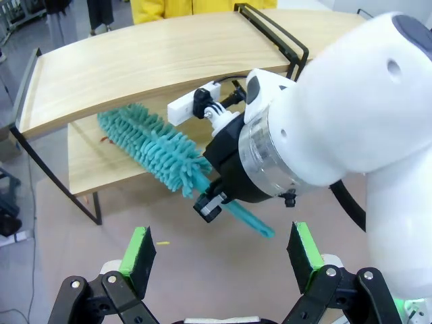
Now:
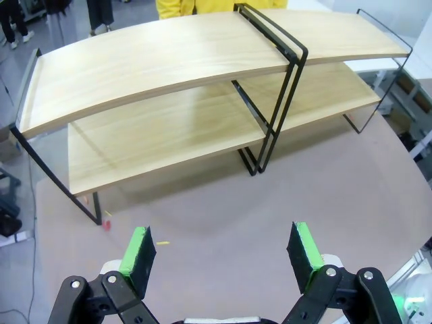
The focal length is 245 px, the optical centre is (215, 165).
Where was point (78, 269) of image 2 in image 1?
[78, 270]
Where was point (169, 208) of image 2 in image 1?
[169, 209]
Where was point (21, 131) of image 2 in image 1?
[21, 131]
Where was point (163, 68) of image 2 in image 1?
[163, 68]
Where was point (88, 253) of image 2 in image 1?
[88, 253]
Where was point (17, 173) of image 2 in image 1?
[17, 173]
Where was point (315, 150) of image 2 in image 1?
hidden
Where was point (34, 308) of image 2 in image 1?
[34, 308]
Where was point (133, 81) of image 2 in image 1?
[134, 81]
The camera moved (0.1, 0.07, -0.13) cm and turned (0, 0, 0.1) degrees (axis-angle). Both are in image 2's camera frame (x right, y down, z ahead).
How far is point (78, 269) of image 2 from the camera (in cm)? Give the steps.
In image 1: (78, 270)
Lens distortion: too large to triangulate
Estimated depth ≈ 46.6 cm
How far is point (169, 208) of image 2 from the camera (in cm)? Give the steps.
In image 1: (169, 209)
Lens distortion: small
Without the rotation = (169, 209) rotated by (0, 0, -0.1) degrees = (169, 209)
Disparity in y = 209 − 208 = 1 px, too small to triangulate
Estimated depth ≈ 56.2 cm
